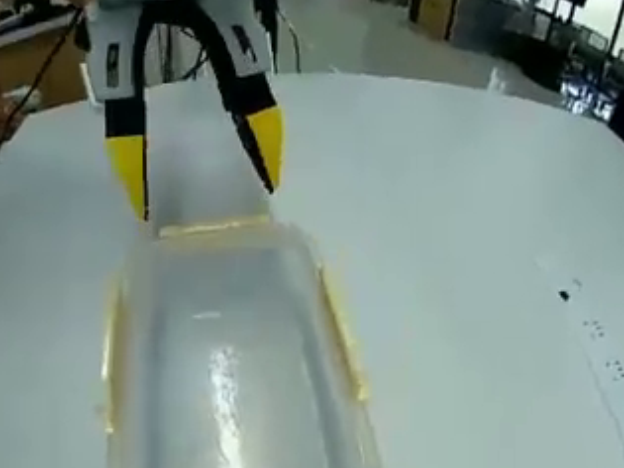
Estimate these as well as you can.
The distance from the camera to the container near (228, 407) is 22.7 centimeters.
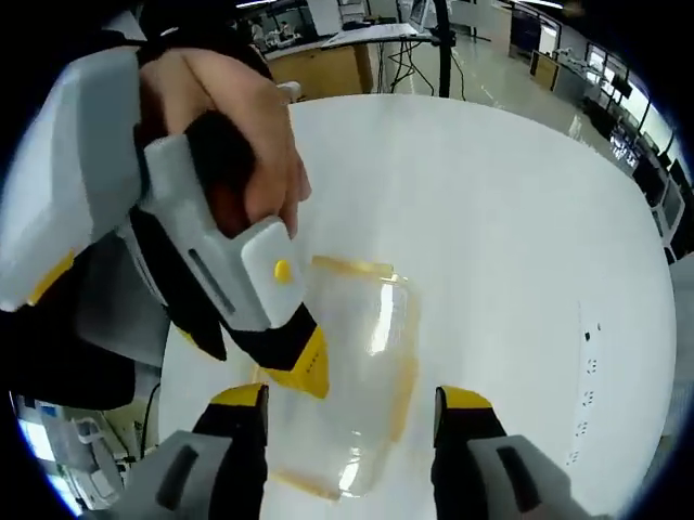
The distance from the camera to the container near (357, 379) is 20.7 centimeters.
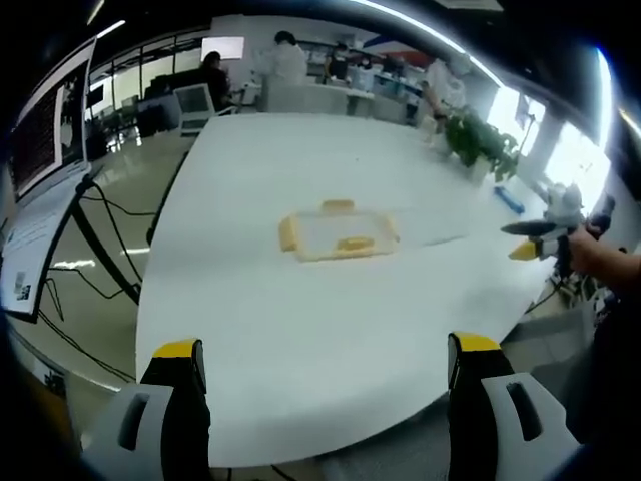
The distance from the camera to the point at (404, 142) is 86.8 centimeters.
